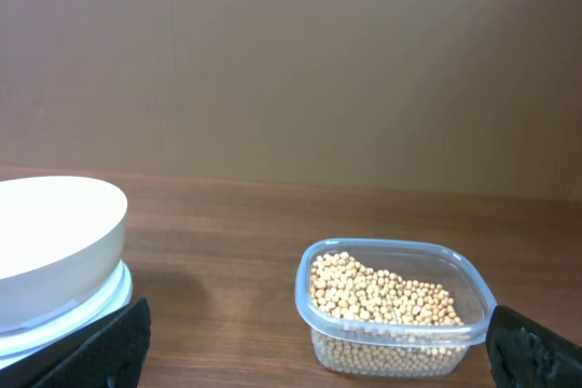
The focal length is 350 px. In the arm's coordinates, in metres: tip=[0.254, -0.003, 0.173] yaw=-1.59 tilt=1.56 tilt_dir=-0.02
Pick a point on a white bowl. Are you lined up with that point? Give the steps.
White bowl: at (51, 217)
Where the gripper would land if lowered straight down: below the image
Offset right in the image ≈ -0.261 m
Offset up in the image ≈ 0.231 m
Image right, in the arm's axes = (cos(yaw), sin(yaw)) = (cos(-1.59), sin(-1.59)) = (-0.019, -1.000)
Image up, in the arm's axes = (-sin(yaw), cos(yaw)) = (1.000, -0.019)
Move = offset right × image right + offset up × image up = -0.261 × (-0.019, -1.000) + 0.231 × (1.000, -0.019) = (0.236, 0.257) m
Target = tip + move = (0.254, -0.003) + (0.236, 0.257) = (0.490, 0.254) m
Distance to move = √(0.236² + 0.257²) = 0.349 m
Lined up (within 0.02 m)? 0.349 ≥ 0.02, so no
